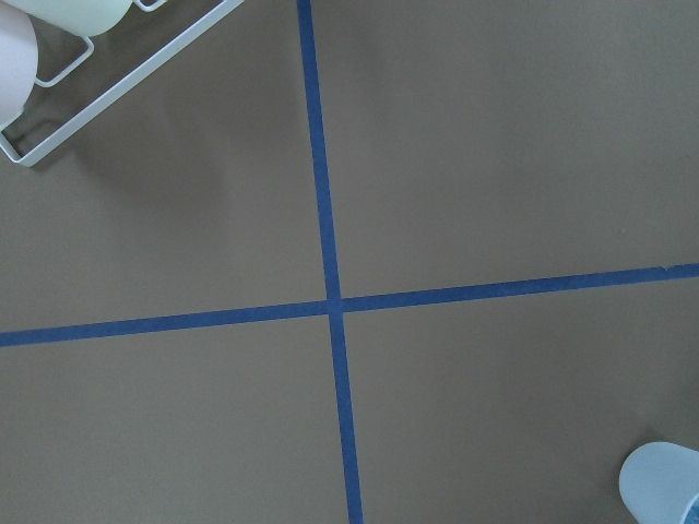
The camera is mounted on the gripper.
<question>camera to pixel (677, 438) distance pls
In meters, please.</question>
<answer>0.358 m</answer>
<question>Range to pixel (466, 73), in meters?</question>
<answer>0.357 m</answer>
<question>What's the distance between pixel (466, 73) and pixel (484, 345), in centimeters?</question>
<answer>19.2 cm</answer>
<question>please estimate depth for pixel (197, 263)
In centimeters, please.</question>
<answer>35.8 cm</answer>
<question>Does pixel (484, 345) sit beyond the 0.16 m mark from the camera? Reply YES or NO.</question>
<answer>YES</answer>
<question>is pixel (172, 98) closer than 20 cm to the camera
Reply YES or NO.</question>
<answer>NO</answer>
